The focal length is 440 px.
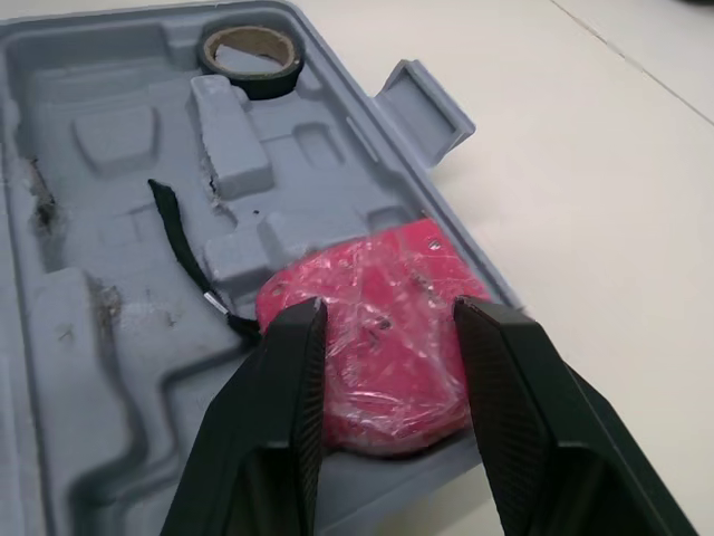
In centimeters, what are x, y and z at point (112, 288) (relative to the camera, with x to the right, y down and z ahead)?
(-6.8, 0.5, 11.9)

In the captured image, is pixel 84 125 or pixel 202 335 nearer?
pixel 202 335

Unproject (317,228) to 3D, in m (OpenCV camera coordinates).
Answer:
(-0.012, -0.013, 0.129)

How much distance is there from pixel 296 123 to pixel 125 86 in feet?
0.23

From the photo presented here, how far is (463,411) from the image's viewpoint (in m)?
0.10

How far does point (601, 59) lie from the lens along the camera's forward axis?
0.26 metres

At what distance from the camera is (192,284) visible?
0.12m

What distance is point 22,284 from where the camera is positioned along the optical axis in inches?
4.17

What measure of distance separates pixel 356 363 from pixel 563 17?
0.977 ft

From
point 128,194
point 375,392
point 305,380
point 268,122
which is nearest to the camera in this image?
point 305,380

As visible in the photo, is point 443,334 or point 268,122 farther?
point 268,122

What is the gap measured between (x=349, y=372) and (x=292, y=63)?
13.6cm

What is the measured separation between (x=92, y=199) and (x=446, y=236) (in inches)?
4.42

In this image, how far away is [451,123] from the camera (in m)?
0.14

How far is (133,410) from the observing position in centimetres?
10.2

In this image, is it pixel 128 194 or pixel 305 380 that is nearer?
pixel 305 380

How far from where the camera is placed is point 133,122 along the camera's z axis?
0.16 m

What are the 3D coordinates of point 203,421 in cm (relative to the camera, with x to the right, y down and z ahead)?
(-2.3, 2.2, 6.4)

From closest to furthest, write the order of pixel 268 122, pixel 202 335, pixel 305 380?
pixel 305 380 → pixel 202 335 → pixel 268 122

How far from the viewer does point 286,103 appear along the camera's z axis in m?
0.17

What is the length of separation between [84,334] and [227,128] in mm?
81

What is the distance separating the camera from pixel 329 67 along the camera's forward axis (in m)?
0.17
